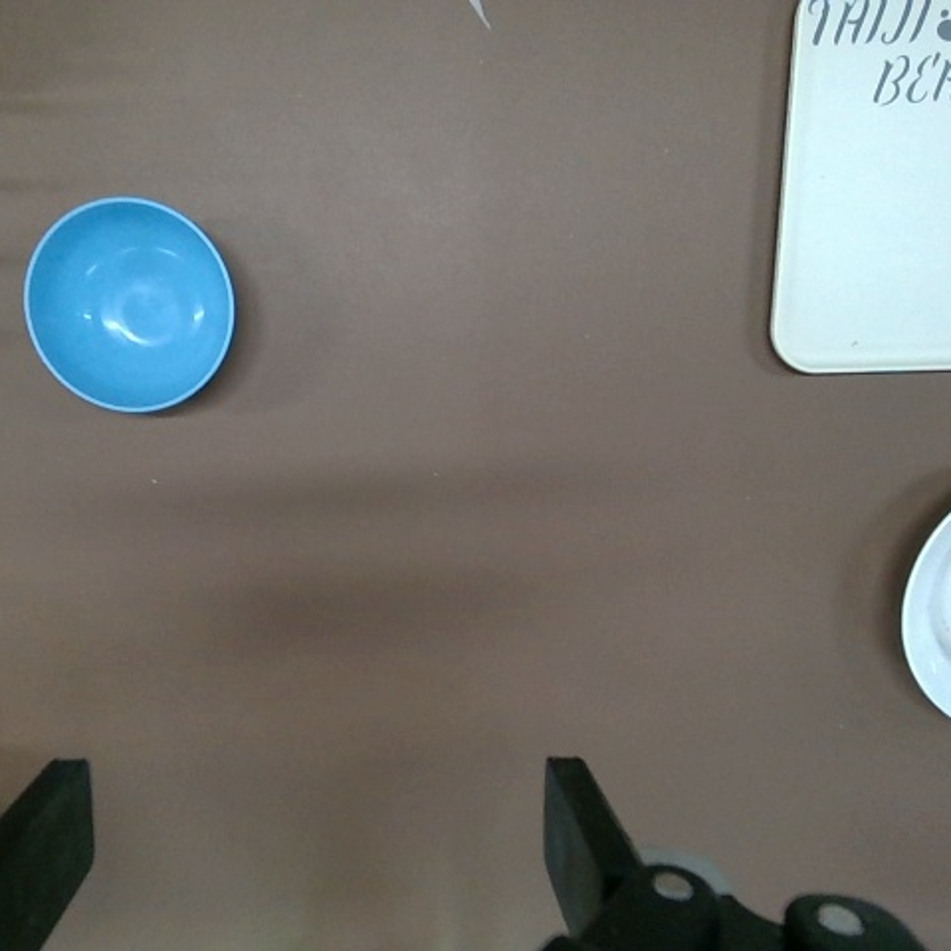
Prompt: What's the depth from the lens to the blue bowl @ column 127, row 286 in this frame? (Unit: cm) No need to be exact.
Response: 52 centimeters

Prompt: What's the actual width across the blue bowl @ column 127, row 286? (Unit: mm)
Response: 130 millimeters

